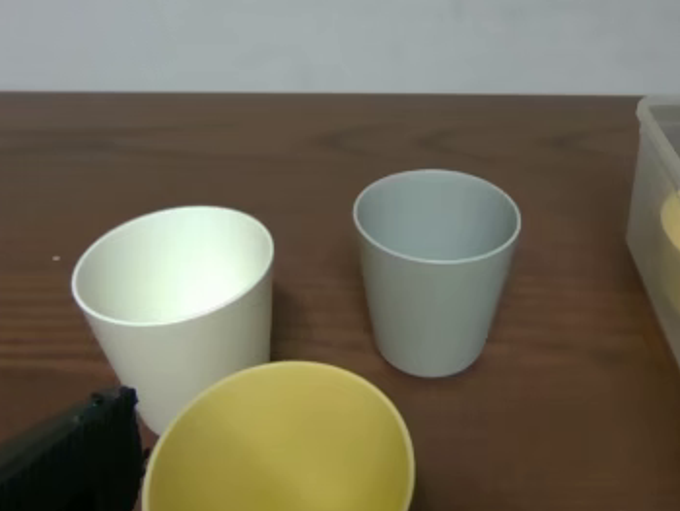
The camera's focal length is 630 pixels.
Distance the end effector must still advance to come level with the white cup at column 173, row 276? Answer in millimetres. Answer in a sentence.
To be level with the white cup at column 173, row 276, the gripper must still advance 174 mm.
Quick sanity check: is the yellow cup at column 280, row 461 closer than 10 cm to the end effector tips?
No.
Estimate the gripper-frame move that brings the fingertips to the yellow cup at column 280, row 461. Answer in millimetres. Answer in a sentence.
Measured from the fingertips in the gripper's frame, the yellow cup at column 280, row 461 lies 53 mm to the left, 115 mm down and 90 mm forward.
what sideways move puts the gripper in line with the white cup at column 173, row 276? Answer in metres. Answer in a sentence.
Lining my fingers up with the white cup at column 173, row 276 takes a sideways move of 0.119 m to the left.
